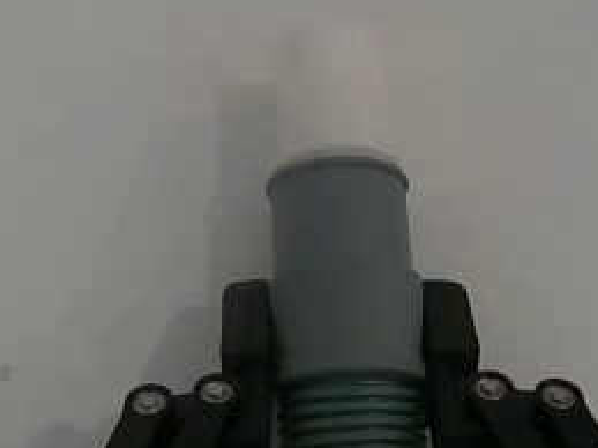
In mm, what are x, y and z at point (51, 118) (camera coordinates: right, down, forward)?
(-50, -21, 186)

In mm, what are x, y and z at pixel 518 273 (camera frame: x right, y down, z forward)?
(42, 10, 175)

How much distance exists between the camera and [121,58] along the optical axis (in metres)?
0.192

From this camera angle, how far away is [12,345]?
0.175m

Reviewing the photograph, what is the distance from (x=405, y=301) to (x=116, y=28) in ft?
0.290

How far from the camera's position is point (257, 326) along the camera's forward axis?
0.498 feet

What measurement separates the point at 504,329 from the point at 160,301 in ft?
0.216

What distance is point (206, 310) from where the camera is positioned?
17.9 centimetres

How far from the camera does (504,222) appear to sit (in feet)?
0.585

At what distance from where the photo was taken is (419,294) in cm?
15.7

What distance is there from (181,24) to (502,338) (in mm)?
94

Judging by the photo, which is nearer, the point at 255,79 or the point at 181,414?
the point at 181,414

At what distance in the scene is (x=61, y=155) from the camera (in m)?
0.184

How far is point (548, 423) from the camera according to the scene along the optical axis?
0.139 metres

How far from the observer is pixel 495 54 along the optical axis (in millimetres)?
193

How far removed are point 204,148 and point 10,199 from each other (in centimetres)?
4.0

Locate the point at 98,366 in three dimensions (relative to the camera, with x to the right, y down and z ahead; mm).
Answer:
(-38, 27, 174)

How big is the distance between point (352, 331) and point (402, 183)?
30mm
